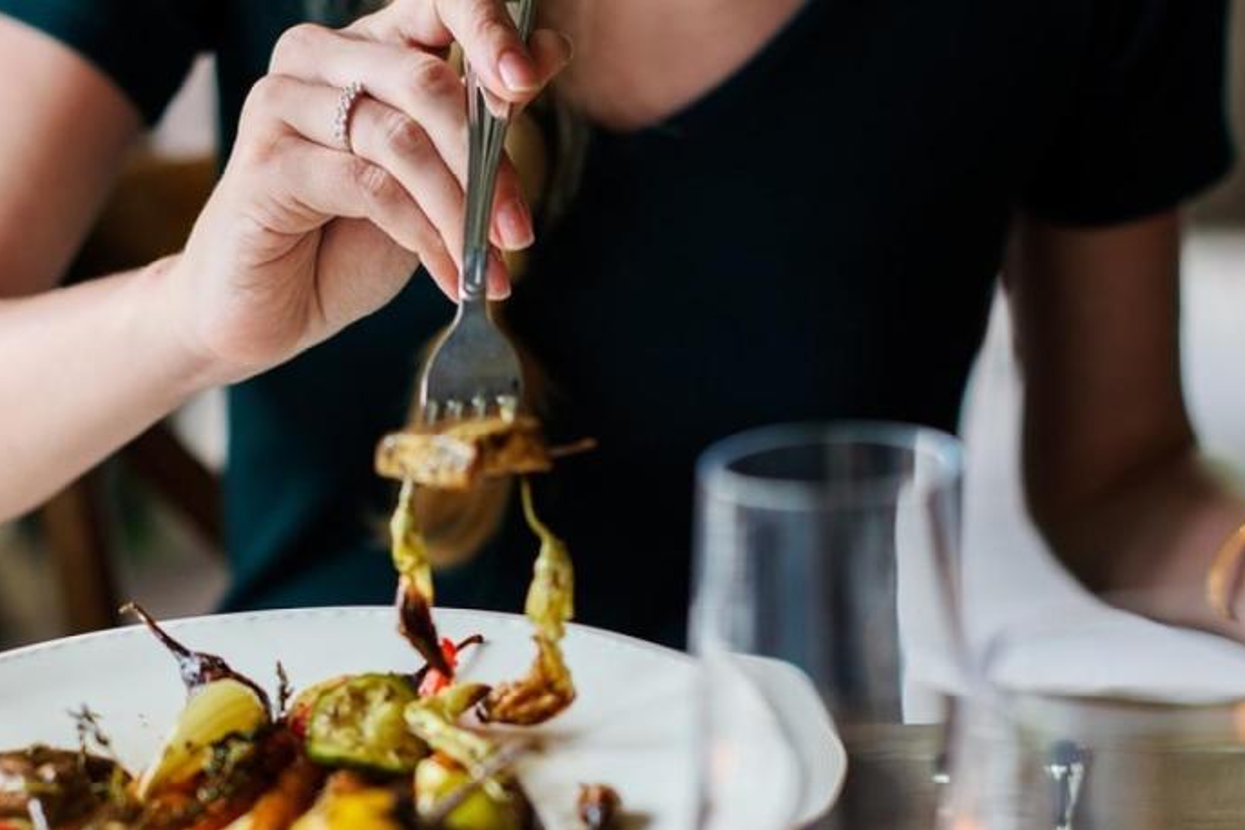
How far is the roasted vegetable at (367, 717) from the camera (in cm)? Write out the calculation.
Edges: (302, 743), (424, 743)
Physical size ~ 4.3 cm
Size in pixels = 424 - 302 = 122 px
Focal length ~ 2040 px
Distance = focal length * physical size / size in pixels = 2040 * 4.3 / 122 = 71.9 cm
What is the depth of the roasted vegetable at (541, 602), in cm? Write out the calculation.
Edges: (527, 481), (483, 719)
Physical size ~ 9.0 cm
Size in pixels = sqrt((527 - 483)**2 + (719 - 481)**2) = 242 px
Distance = focal length * physical size / size in pixels = 2040 * 9.0 / 242 = 75.9 cm
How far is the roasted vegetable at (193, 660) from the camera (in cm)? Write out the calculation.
Edges: (118, 613), (274, 712)
Physical size ~ 7.0 cm
Size in pixels = sqrt((274 - 118)**2 + (712 - 613)**2) = 185 px
Distance = focal length * physical size / size in pixels = 2040 * 7.0 / 185 = 77.2 cm
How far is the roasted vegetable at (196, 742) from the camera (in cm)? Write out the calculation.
Edges: (136, 793), (265, 702)
Physical size ~ 5.5 cm
Size in pixels = sqrt((265 - 136)**2 + (793 - 702)**2) = 158 px
Distance = focal length * physical size / size in pixels = 2040 * 5.5 / 158 = 71.0 cm
